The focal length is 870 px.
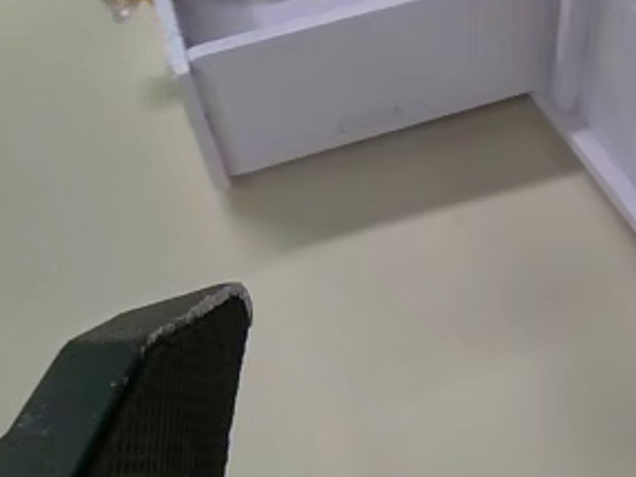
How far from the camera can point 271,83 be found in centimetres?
25.1

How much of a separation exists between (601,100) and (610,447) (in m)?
0.10

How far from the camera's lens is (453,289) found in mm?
245

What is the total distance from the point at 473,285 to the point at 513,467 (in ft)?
0.19

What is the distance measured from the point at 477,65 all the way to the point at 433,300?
0.250 feet

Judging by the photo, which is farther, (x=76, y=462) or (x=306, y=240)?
(x=306, y=240)

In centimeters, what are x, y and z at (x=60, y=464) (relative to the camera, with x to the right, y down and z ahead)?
(-1.8, 1.6, 6.6)

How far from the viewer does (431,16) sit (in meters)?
0.25

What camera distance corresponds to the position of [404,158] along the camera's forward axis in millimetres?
279

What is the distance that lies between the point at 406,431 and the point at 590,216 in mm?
90

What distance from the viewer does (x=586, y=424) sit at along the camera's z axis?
213 mm

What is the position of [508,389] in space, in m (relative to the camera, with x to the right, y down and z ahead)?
(0.049, 0.039, 0.222)

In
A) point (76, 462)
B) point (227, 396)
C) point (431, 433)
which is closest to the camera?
point (76, 462)

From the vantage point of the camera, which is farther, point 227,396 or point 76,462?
point 227,396

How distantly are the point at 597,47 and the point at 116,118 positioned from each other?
0.523 feet

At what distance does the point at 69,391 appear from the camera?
0.07m

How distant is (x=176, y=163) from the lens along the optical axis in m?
0.29

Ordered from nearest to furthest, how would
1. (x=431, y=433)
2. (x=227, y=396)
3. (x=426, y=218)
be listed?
1. (x=227, y=396)
2. (x=431, y=433)
3. (x=426, y=218)

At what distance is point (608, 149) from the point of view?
9.89 inches

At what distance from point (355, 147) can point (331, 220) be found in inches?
1.23

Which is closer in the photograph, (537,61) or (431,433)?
(431,433)

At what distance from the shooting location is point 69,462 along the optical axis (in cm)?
6.6

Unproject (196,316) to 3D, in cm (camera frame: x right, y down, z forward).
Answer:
(-1.2, 0.8, 8.9)
